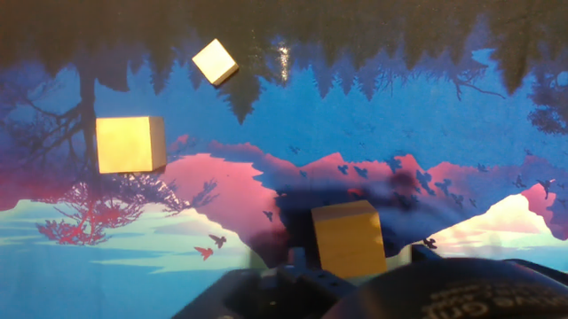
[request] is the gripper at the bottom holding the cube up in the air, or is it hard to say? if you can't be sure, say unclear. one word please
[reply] unclear
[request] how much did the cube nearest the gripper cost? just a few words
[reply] can't tell from the photo
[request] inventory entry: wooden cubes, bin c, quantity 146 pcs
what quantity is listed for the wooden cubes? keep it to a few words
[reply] 146 pcs
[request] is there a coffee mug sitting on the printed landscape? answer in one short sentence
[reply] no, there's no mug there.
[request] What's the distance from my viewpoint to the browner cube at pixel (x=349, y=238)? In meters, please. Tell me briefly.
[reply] It's roughly 0.372 m from the lens.
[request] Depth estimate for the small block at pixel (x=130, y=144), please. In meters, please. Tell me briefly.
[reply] About 0.369 m from the camera.
